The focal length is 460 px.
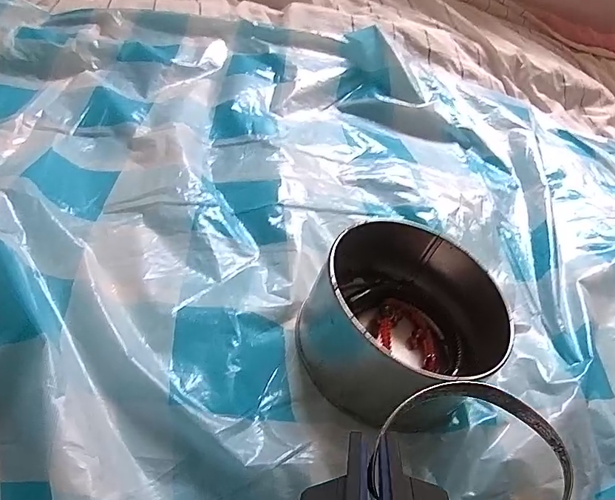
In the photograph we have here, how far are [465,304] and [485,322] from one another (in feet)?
0.056

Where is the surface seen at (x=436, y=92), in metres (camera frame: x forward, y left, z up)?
(0.458, -0.132, 0.174)

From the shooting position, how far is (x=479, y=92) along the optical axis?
0.505 m

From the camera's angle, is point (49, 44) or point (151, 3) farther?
point (151, 3)

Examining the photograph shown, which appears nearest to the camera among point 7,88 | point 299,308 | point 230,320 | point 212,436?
point 212,436

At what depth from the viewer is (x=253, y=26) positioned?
0.468 meters

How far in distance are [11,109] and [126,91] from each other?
10.1cm

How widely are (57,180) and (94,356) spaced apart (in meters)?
0.128

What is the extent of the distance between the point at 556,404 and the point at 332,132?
271mm

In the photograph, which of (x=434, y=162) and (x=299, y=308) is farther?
(x=434, y=162)

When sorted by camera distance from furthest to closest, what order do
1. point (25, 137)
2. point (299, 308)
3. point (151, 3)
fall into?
point (151, 3), point (25, 137), point (299, 308)

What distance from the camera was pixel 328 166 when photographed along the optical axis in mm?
331

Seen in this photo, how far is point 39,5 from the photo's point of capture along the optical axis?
0.417 metres

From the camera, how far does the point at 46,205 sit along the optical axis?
21.4cm

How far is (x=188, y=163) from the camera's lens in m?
0.290

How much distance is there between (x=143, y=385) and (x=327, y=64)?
1.254 feet

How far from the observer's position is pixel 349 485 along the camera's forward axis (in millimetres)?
89

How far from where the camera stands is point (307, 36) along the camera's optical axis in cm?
47.0

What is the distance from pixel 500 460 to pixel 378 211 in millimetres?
177

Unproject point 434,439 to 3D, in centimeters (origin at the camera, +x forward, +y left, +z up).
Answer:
(20.1, -6.1, -9.1)

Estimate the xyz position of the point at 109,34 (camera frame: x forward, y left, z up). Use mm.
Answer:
(409, 210, 232)

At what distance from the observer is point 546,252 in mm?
316
